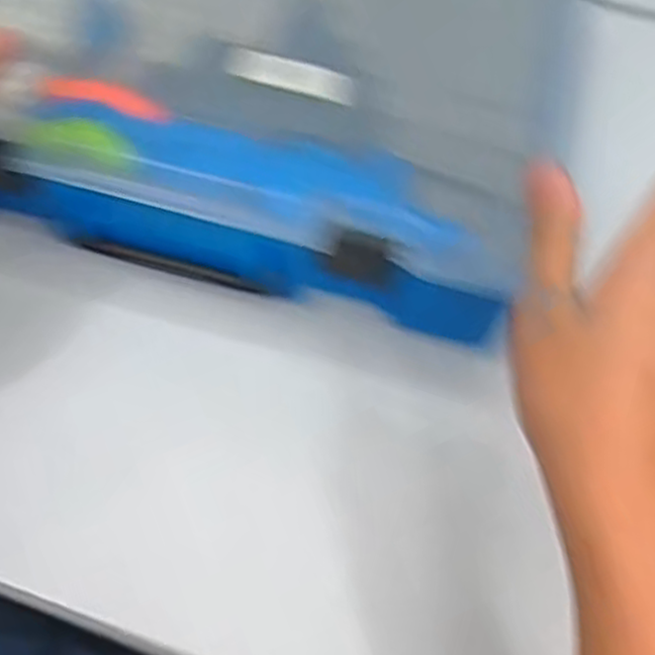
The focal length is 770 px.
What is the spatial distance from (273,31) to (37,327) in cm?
20.5

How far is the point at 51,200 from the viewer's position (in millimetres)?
394

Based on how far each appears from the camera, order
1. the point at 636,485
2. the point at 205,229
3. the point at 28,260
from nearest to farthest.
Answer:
1. the point at 636,485
2. the point at 205,229
3. the point at 28,260

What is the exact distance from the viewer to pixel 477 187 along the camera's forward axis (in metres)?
0.39

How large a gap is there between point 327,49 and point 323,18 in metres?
0.02

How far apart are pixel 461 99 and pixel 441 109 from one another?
13 millimetres

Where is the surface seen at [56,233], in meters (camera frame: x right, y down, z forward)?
(-0.153, -0.054, 0.424)

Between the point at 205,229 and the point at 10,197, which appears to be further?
the point at 10,197

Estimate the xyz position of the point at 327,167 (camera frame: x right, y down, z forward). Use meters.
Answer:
(0.000, -0.079, 0.372)

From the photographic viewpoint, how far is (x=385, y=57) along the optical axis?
1.363 ft

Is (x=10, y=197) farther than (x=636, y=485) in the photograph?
Yes

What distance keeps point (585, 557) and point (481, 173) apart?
0.21m

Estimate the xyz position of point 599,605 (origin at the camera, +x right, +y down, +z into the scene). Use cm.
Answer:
(8.1, 8.3, 24.4)

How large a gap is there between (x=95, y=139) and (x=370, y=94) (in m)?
0.14

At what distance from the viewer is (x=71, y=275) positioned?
41.0 cm

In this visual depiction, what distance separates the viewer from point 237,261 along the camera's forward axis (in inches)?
15.47

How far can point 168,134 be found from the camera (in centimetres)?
38.6

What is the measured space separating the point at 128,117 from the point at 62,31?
83 millimetres

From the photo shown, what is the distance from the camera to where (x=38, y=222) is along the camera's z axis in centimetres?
42.7

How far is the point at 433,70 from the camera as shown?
414 mm

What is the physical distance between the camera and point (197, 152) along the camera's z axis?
0.38 metres

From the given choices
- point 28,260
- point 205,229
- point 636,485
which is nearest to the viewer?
point 636,485

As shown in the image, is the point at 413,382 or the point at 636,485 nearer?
the point at 636,485
